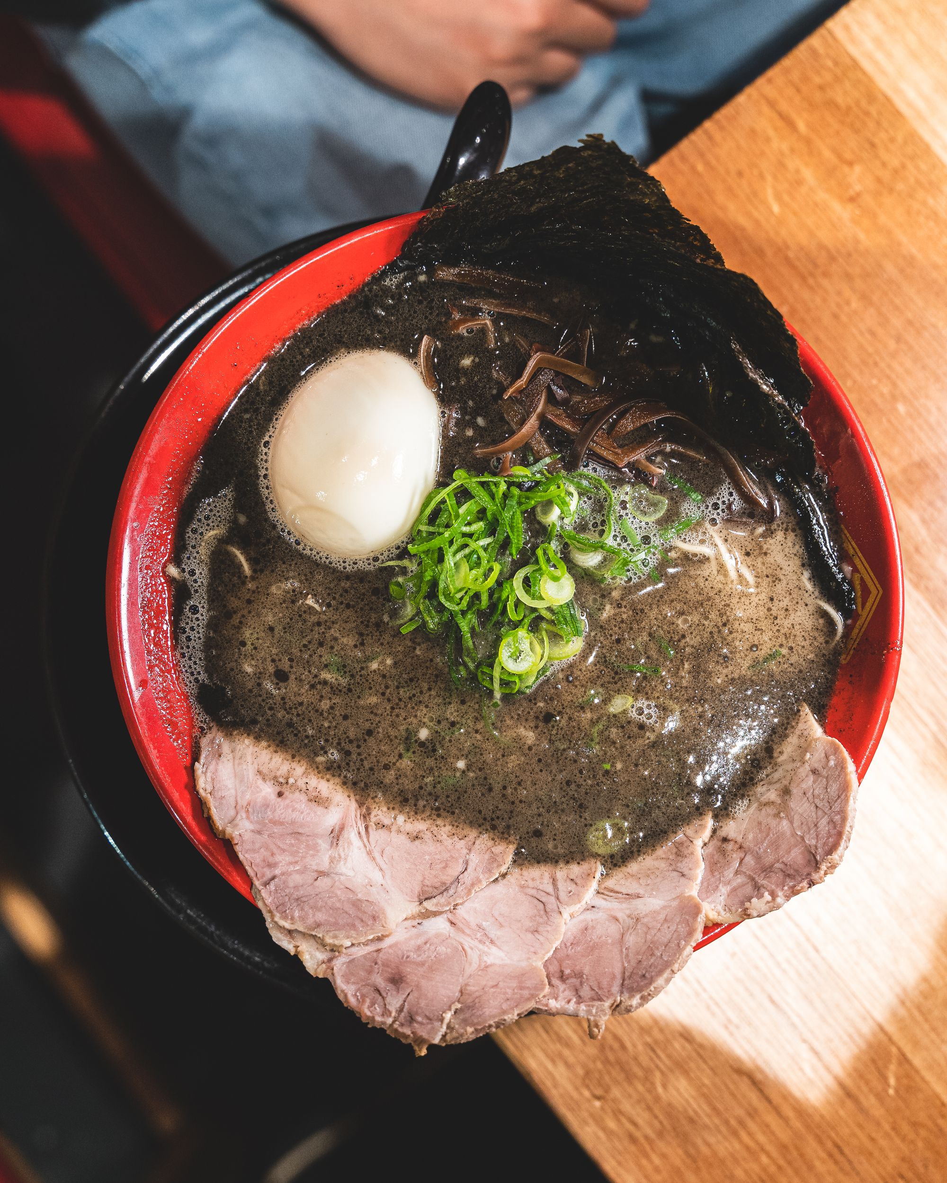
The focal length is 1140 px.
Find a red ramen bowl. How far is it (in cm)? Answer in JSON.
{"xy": [219, 391], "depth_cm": 31.1}
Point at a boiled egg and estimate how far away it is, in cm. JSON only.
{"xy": [356, 453], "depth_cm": 31.1}
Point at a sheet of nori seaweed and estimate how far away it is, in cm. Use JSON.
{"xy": [637, 278], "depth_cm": 31.2}
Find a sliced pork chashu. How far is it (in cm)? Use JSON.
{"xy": [456, 957], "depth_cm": 30.5}
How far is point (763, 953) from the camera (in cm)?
33.5
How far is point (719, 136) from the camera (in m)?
0.345
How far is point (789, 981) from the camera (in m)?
0.335
